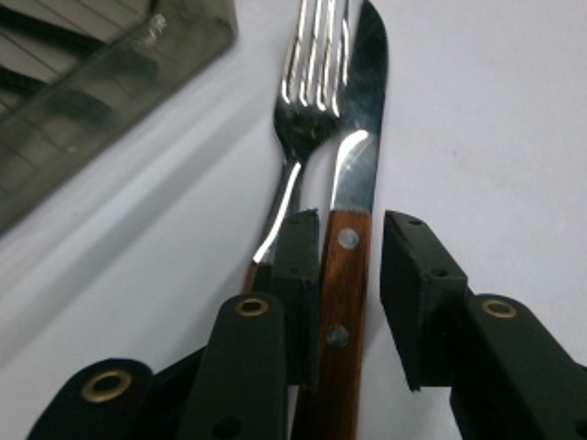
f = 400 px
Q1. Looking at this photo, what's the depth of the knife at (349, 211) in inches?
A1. around 4.1in

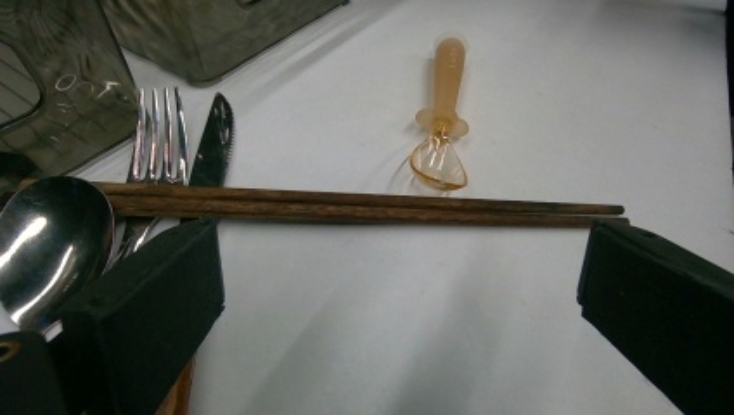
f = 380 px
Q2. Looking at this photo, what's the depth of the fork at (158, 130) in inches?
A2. around 6.9in

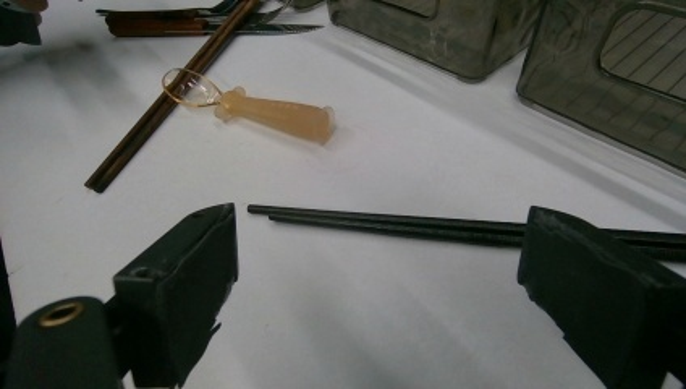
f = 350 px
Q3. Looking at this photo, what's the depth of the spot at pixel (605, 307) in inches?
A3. around 2.6in

